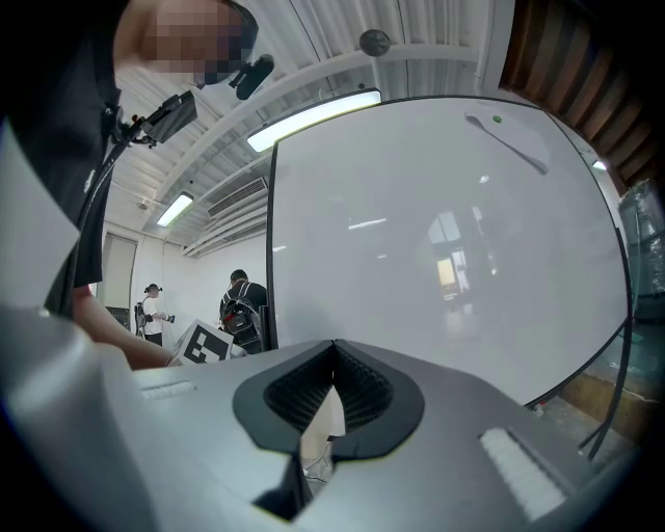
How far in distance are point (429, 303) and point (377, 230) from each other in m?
0.173

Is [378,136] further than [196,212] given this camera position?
No

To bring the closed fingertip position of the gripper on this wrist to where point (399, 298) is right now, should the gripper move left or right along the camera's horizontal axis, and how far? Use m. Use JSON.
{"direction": "right", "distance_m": 0.126}

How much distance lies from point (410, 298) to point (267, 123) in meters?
1.934

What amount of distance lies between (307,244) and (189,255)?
14.938ft

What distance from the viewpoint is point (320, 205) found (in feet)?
1.172

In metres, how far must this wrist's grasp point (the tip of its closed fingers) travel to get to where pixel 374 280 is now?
0.204

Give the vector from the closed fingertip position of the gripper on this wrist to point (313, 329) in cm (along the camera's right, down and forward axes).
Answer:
(-3.8, 8.6, 20.2)

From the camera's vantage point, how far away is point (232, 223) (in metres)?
2.309

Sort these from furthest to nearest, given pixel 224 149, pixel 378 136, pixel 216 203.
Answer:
1. pixel 216 203
2. pixel 224 149
3. pixel 378 136

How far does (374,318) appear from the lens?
281 mm

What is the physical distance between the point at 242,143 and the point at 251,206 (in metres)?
0.927

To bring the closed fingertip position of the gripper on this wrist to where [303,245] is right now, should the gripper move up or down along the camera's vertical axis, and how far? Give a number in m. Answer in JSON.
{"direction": "up", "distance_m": 0.092}

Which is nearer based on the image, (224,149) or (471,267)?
(471,267)

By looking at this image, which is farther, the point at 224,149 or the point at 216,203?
the point at 216,203

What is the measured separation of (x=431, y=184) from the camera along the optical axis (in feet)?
0.939

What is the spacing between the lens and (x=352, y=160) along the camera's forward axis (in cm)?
35.5

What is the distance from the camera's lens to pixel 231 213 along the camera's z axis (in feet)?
7.546

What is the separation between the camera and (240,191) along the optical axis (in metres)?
1.900

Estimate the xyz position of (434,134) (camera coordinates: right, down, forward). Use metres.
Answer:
(0.260, -0.335, 0.299)

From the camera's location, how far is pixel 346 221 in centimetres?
33.0

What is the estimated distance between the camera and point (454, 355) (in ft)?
0.726

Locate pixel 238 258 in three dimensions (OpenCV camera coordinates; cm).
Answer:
(-191.7, -9.3, 282.4)

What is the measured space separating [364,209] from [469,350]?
350 millimetres

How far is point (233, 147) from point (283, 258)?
1.986 metres

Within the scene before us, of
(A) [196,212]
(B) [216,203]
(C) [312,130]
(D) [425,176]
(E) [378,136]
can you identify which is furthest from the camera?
(A) [196,212]

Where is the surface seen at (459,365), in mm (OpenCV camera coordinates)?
(231, 190, 214)
